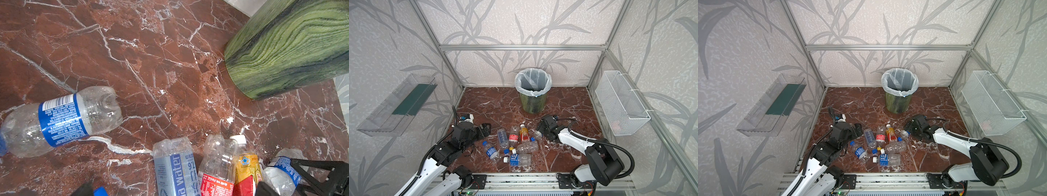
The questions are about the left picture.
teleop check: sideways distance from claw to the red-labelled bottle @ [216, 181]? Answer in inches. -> right 2.7
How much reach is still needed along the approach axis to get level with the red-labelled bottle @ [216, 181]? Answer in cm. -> 11.6
